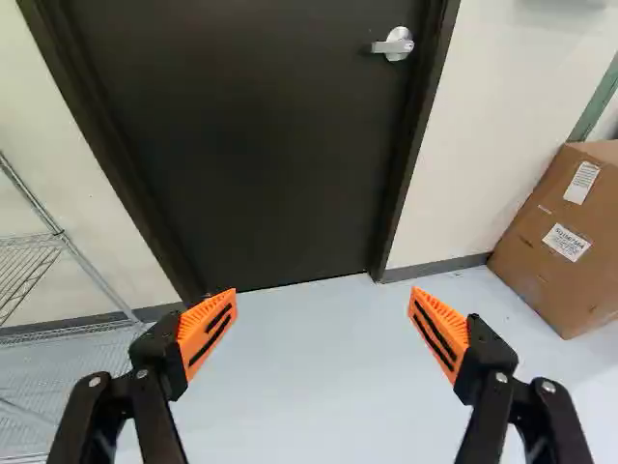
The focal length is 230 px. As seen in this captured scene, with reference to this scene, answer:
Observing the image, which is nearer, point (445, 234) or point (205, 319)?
point (205, 319)

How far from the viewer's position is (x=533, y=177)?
42.85 inches

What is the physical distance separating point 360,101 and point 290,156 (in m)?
0.297

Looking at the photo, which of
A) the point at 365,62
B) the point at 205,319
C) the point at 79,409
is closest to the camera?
the point at 79,409

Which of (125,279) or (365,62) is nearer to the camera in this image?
(365,62)

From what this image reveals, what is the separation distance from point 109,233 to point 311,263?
2.778ft

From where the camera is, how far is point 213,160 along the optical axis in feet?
2.629

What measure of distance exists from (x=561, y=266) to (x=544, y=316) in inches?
10.96

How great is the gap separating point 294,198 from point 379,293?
2.244ft

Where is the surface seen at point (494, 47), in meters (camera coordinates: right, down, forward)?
(0.567, -0.615, 0.709)

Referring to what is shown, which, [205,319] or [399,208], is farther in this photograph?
[399,208]

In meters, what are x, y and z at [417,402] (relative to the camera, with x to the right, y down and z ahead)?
(0.377, 0.597, 0.852)

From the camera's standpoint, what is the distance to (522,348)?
1024 mm

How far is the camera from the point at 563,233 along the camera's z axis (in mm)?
1005

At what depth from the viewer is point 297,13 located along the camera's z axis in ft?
1.954

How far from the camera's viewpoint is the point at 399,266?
4.234 feet

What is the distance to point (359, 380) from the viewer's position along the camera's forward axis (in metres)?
0.909

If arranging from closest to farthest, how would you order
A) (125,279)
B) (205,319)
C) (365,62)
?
(205,319), (365,62), (125,279)

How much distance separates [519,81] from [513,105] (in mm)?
78

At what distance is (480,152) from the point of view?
940 mm

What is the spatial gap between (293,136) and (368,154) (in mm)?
298

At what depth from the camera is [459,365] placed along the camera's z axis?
0.119 m

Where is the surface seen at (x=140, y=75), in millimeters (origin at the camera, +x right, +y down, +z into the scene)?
(-480, -454, 622)
